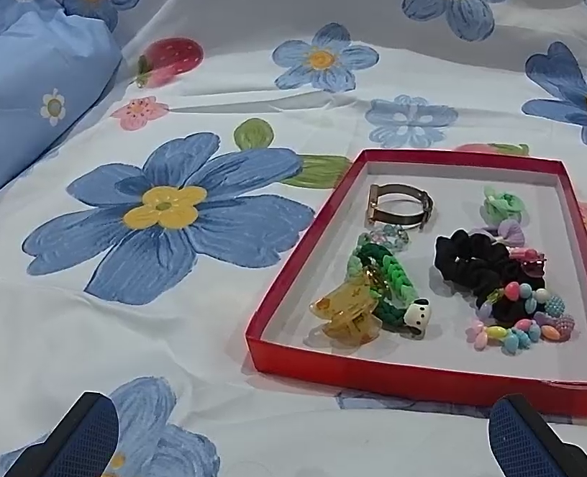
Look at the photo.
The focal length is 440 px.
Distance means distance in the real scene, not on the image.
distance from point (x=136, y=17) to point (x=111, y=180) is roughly 35 centimetres
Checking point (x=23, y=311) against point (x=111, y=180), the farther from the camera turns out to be point (x=111, y=180).
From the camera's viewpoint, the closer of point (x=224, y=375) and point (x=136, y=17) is point (x=224, y=375).
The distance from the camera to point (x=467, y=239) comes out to 30 centimetres.
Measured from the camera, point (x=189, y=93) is 61 centimetres away.
